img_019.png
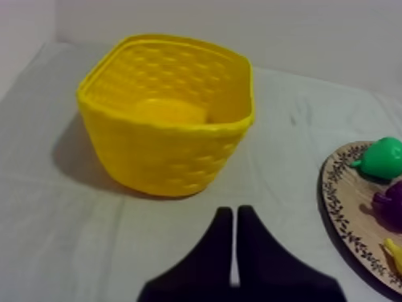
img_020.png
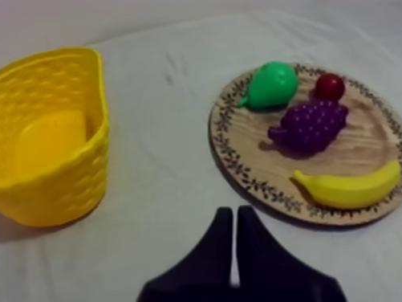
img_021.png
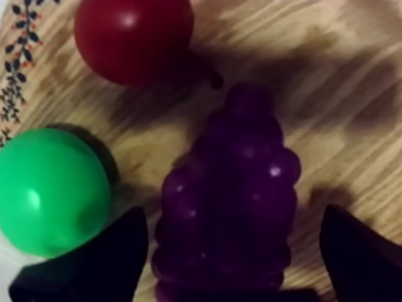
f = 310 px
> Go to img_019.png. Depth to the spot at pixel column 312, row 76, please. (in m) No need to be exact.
0.69 m
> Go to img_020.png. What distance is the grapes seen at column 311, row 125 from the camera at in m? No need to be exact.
0.39 m
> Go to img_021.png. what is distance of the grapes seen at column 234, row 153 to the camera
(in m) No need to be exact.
0.11 m
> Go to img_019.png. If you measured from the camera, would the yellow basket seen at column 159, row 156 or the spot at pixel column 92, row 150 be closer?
the yellow basket seen at column 159, row 156
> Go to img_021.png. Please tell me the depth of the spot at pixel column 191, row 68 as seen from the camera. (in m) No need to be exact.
0.15 m
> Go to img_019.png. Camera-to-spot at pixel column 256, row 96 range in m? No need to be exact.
0.58 m
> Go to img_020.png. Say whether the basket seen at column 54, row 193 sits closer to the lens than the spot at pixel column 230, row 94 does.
yes
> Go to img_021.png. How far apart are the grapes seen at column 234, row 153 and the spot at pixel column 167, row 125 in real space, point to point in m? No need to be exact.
0.06 m
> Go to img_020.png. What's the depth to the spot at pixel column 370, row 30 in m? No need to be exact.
0.68 m
